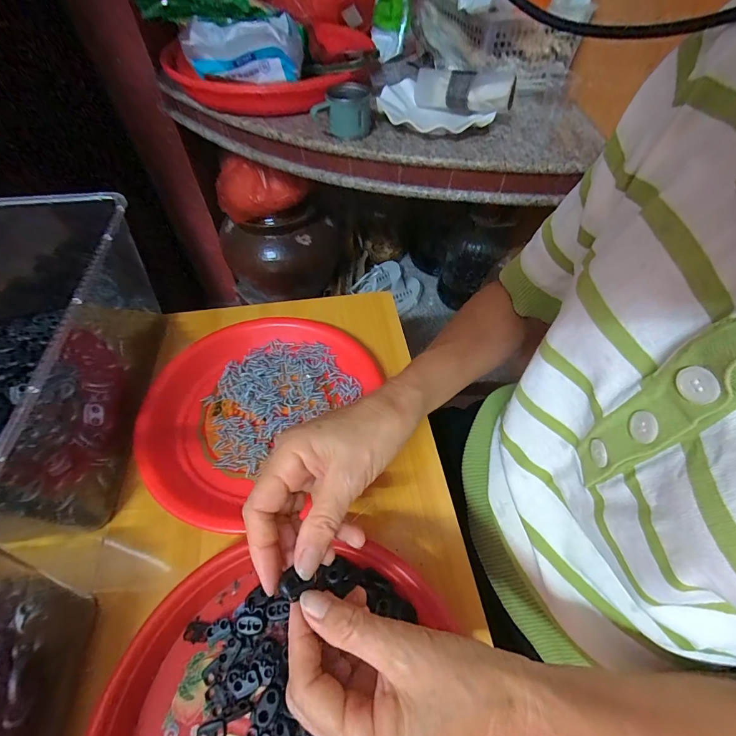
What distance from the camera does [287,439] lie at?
8.91 inches

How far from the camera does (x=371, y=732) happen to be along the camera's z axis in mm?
168

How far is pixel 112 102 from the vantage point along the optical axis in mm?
681

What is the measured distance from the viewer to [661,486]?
18.7 centimetres

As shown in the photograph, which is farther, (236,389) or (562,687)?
(236,389)

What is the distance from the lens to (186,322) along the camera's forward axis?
1.512 ft

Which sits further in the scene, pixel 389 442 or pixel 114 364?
pixel 114 364

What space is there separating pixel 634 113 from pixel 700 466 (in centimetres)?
20.9

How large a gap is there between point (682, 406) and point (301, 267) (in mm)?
953

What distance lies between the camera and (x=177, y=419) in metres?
0.371

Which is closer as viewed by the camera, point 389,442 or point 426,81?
point 389,442

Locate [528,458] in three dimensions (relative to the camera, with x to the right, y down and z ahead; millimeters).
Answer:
(131, 75, 300)

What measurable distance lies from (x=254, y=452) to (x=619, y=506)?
293 millimetres

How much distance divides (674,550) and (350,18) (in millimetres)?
974

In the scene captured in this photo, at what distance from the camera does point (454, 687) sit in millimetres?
176

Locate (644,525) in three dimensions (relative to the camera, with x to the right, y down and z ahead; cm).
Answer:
(15.1, 8.6, 19.8)

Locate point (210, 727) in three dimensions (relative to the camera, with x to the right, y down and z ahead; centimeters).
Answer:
(-10.5, 23.9, 24.4)

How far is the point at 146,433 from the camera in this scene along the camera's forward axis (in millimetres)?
345

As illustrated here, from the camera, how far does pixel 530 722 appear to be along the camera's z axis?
0.178 meters

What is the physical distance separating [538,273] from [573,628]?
289mm

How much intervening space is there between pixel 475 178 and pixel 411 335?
518 millimetres

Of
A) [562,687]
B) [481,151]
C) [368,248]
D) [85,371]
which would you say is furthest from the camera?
[368,248]

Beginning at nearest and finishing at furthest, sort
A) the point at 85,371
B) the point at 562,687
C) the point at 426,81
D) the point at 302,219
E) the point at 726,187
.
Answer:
the point at 726,187
the point at 562,687
the point at 85,371
the point at 426,81
the point at 302,219
